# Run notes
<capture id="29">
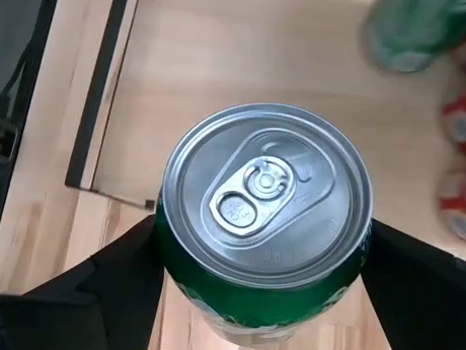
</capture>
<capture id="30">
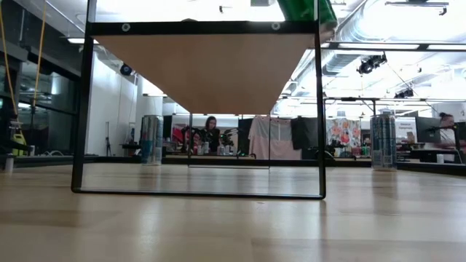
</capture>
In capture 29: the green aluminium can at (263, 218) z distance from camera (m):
0.081
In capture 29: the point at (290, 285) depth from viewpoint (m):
0.074
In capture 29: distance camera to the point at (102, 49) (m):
0.249
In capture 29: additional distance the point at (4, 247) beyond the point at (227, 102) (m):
0.133
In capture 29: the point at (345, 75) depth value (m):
0.267
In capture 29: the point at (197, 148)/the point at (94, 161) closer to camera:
point at (197, 148)
